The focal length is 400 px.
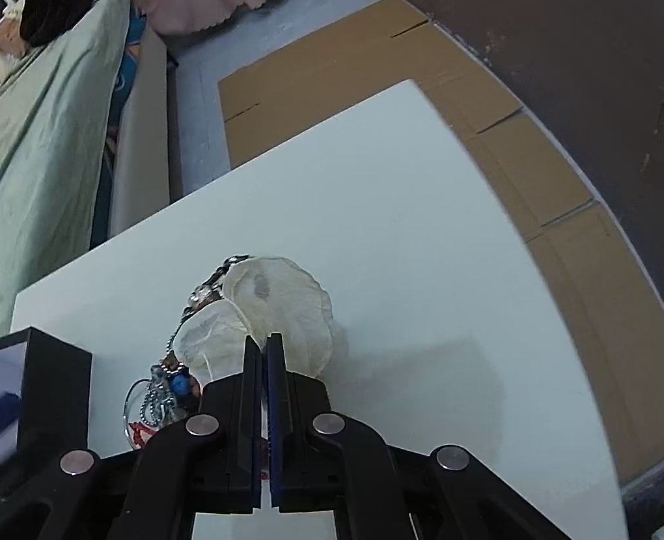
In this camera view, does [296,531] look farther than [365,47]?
No

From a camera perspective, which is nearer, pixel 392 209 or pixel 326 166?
pixel 392 209

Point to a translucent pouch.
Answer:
(284, 298)

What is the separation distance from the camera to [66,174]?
0.52 m

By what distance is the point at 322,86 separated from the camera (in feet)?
3.28

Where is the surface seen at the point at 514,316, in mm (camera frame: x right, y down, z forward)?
(88, 23, 177)

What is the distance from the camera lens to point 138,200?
2.327 feet

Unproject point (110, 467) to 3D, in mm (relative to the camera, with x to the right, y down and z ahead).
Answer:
(-42, 41, 65)

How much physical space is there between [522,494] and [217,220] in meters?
0.25

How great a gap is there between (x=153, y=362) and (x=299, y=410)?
19.0cm

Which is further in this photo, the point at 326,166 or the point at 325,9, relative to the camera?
the point at 325,9

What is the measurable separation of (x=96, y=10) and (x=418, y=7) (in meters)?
1.00

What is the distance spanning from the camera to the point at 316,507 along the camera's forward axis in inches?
2.74

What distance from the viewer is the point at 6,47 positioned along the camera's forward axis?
1075 millimetres

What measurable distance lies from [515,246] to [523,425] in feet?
0.28

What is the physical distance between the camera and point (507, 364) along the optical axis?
16.9cm

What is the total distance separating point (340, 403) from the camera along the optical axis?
19.2cm

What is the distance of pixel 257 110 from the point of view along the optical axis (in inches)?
41.55
